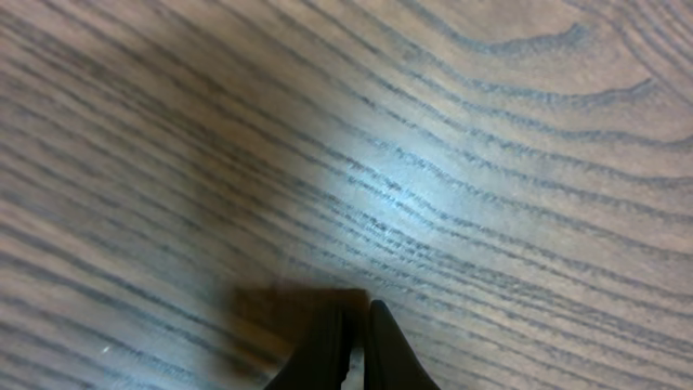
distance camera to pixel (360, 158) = 9.6 cm
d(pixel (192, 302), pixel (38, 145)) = 5.3 cm
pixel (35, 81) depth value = 8.3 cm
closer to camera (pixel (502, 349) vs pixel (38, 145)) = Pixel (38, 145)
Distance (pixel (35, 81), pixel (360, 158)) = 8.1 cm
